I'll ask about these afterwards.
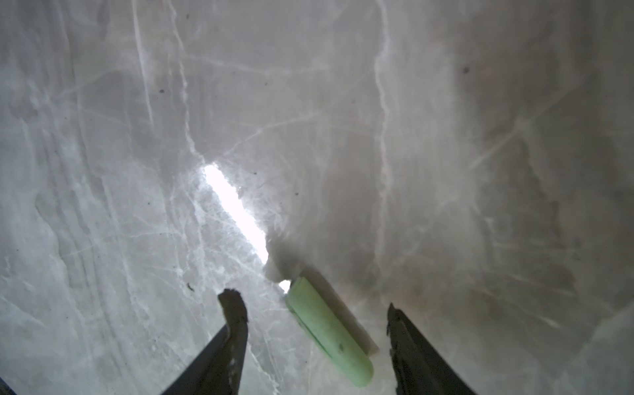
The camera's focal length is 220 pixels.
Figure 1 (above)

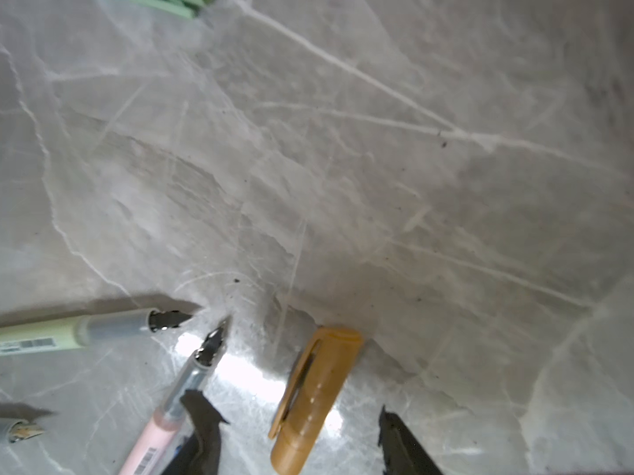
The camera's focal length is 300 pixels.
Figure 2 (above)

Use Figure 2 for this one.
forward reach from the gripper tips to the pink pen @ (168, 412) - 2 centimetres
